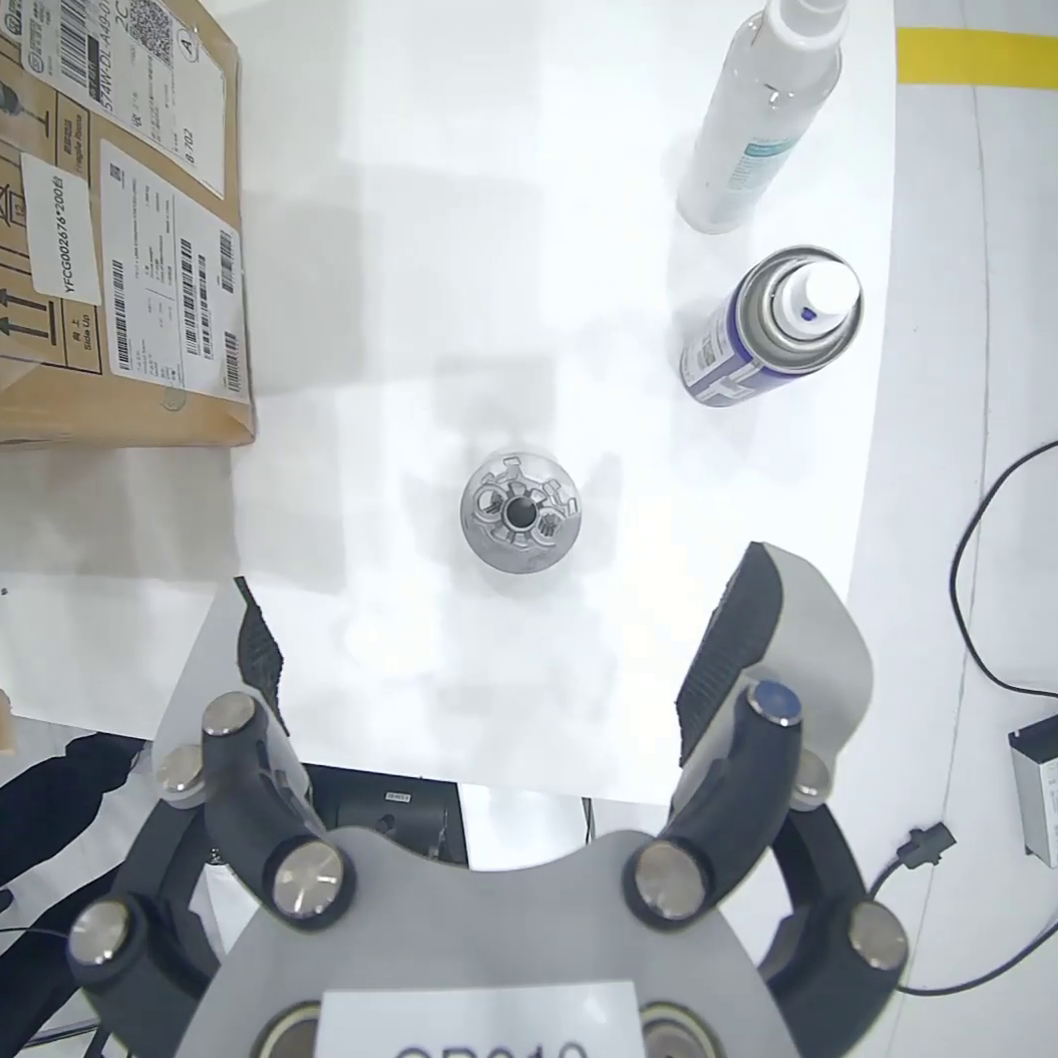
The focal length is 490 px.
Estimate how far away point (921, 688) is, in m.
0.772
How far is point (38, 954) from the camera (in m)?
0.613
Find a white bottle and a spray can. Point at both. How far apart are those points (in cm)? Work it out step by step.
White bottle: at (757, 120), depth ≈ 16.0 cm
Spray can: at (772, 325), depth ≈ 16.3 cm
Difference across the image ≈ 7.5 cm
Depth difference = 16.3 − 16.0 = 0.3 cm
Distance = √(difference across the image² + depth difference²) = √(7.5² + 0.3²) = 7.5 cm
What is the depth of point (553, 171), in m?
0.254
